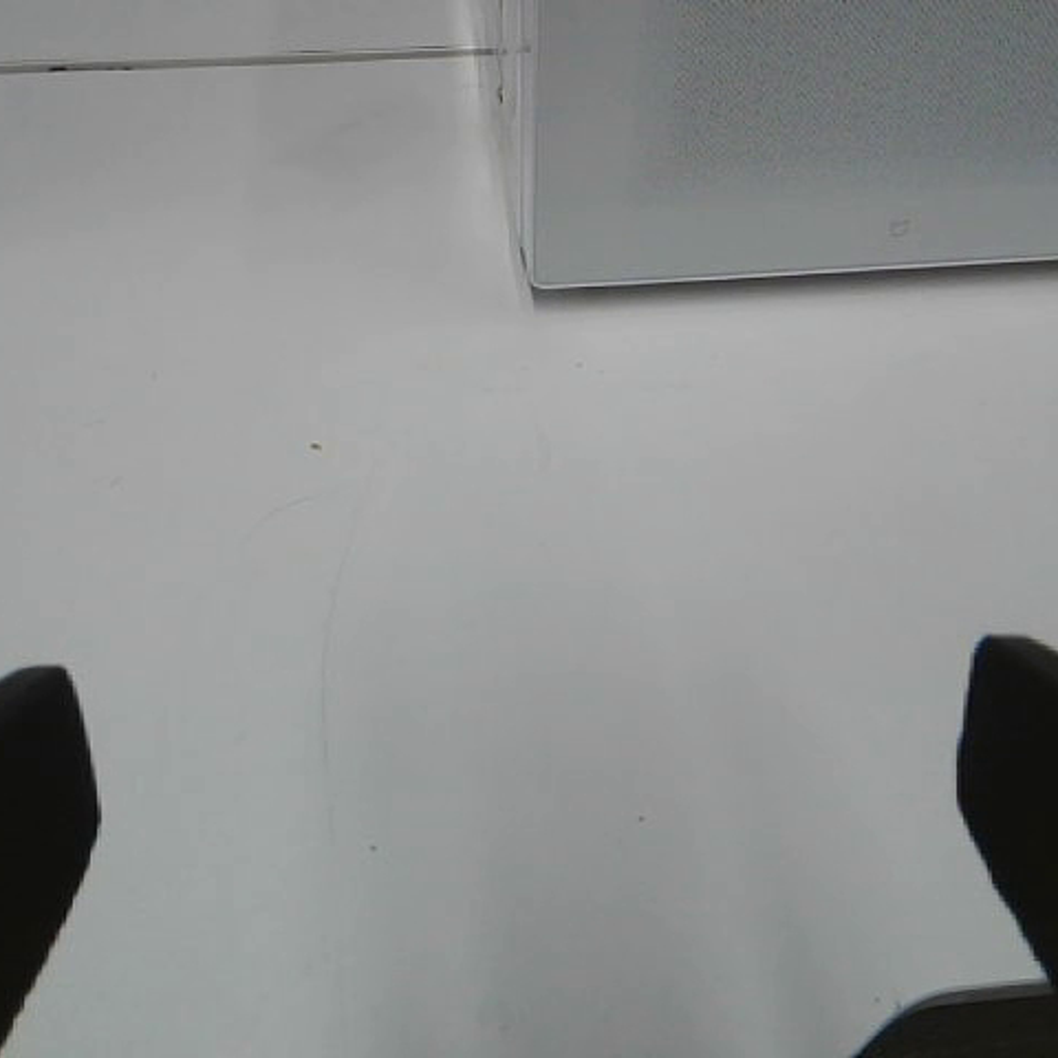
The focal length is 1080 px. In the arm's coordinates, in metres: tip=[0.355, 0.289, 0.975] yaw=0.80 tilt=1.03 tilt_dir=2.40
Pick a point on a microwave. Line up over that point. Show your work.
Microwave: at (688, 137)
Going straight down, the gripper lands: below the picture
Offset right in the picture ≈ 0.062 m
Offset up in the picture ≈ 0.341 m
Picture right, in the arm's axes = (cos(yaw), sin(yaw)) = (cos(0.80), sin(0.80)) = (0.697, 0.717)
Picture up, in the arm's axes = (-sin(yaw), cos(yaw)) = (-0.717, 0.697)
Move = offset right * picture right + offset up * picture up = 0.062 * (0.697, 0.717) + 0.341 * (-0.717, 0.697) = (-0.201, 0.282) m
Target = tip + move = (0.355, 0.289) + (-0.201, 0.282) = (0.154, 0.571) m
Distance to move = sqrt((-0.201)^2 + 0.282^2) = 0.346 m
Already lined up (within 0.02 m)? 0.346 >= 0.02, so no
